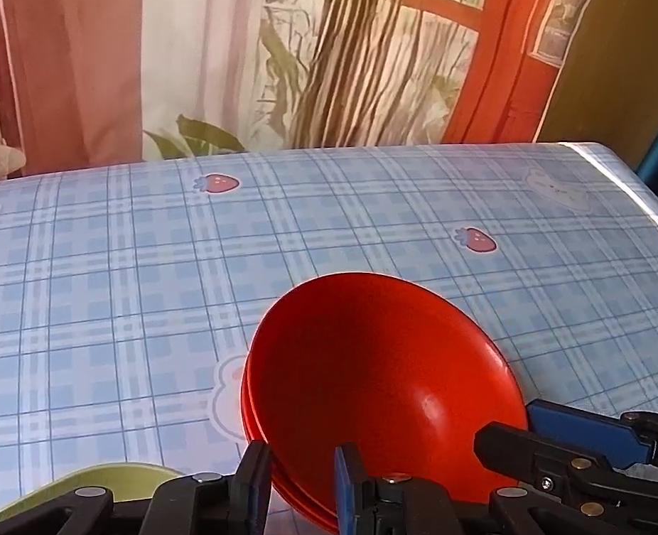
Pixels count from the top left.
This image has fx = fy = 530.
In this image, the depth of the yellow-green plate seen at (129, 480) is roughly 15 cm.
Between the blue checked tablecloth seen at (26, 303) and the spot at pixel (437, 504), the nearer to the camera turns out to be the spot at pixel (437, 504).
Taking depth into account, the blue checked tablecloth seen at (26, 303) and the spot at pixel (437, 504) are 23 cm apart.
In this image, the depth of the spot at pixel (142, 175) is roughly 33 cm.
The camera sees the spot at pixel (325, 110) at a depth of 44 cm.
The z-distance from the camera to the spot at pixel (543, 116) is 47 cm.
